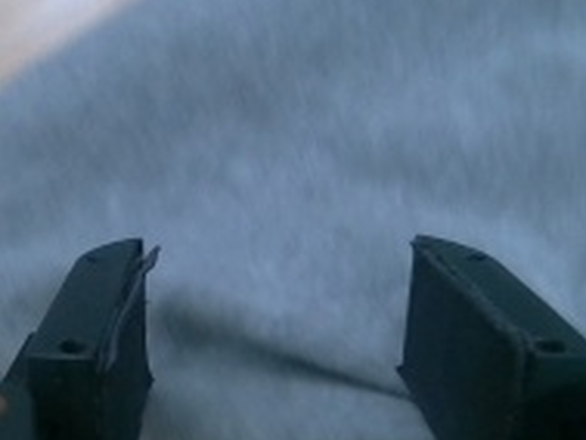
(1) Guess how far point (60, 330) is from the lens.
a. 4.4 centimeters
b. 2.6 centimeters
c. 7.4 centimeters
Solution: c. 7.4 centimeters
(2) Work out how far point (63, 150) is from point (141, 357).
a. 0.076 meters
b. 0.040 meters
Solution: a. 0.076 meters
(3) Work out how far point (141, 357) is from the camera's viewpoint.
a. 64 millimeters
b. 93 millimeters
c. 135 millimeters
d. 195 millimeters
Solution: b. 93 millimeters
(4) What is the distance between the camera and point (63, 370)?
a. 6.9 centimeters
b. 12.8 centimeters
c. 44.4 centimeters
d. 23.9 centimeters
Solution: a. 6.9 centimeters
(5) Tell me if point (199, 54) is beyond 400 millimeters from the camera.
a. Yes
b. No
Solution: b. No
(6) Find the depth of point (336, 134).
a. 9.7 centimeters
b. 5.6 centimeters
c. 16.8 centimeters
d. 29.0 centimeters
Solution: c. 16.8 centimeters
